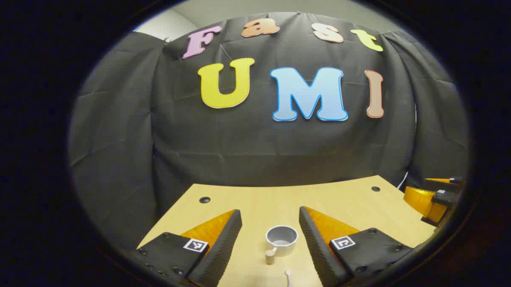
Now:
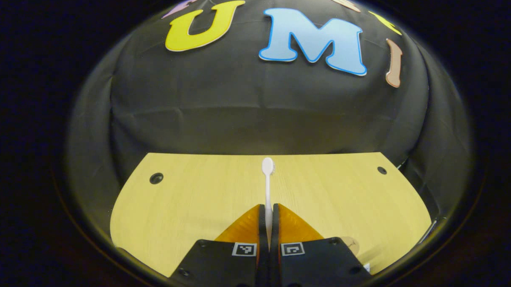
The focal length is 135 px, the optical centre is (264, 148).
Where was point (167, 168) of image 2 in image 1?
[212, 194]
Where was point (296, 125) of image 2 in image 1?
[302, 164]
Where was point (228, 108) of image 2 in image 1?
[256, 155]
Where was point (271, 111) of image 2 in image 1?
[284, 156]
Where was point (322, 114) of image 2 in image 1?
[320, 154]
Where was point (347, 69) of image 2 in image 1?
[333, 118]
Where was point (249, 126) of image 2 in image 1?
[270, 167]
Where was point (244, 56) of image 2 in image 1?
[262, 116]
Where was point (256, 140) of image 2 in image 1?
[276, 176]
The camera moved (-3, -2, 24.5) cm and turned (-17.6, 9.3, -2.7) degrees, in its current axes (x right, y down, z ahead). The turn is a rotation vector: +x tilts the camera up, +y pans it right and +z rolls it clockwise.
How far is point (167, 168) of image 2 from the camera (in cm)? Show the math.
In image 1: (212, 194)
Lens distortion: too large to triangulate
Estimated depth ≈ 41.4 cm
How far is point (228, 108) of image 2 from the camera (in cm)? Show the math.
In image 1: (256, 155)
Lens distortion: too large to triangulate
Estimated depth ≈ 45.6 cm
